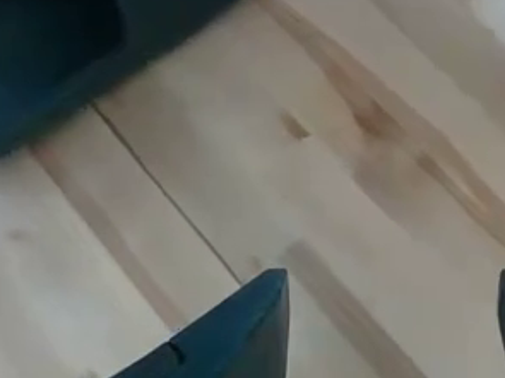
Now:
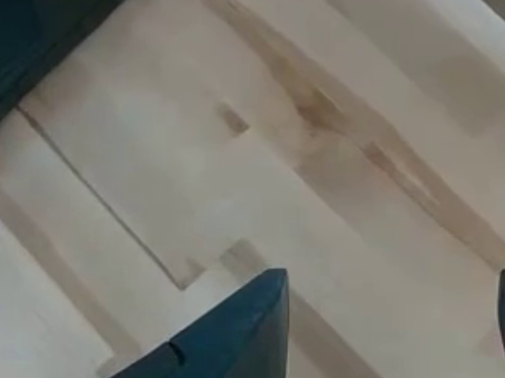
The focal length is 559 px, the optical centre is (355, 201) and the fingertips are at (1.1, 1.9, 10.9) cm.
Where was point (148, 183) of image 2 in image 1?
[214, 184]
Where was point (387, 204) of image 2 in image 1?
[438, 211]
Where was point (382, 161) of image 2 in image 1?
[434, 170]
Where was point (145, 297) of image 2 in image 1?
[209, 293]
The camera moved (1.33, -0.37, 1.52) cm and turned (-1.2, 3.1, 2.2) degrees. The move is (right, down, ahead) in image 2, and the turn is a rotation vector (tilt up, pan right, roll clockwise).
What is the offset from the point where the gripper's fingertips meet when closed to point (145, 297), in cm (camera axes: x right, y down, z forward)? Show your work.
In image 1: (209, 293)
Lens distortion: small
Without the rotation = (209, 293) rotated by (1.2, -3.1, -2.2) degrees = (180, 289)
Shift in x = 180 - 145 = 35 px
Pixels from centre = 180 - 355 = -175 px
Depth = (focal length * move right - pixels from centre * move ahead) / shift = (559 * 1.33 - (-175) * 1.52) / 35 = (743.47 - (-266)) / 35 = 1009.47 / 35 = 28.8 cm
Right of the camera = (x - centre x) * depth / focal length = (145 - 355) * 28.8 / 559 = -10.8 cm
Down from the camera = (y - centre y) * depth / focal length = (297 - 201) * 28.8 / 559 = 4.9 cm
Offset = (right, down, depth) - fingertips = (-10.8, 4.9, 28.8) - (1.1, 1.9, 10.9) = (-11.9, 3.0, 17.9) cm
Would closing now pinch that exact spot? no
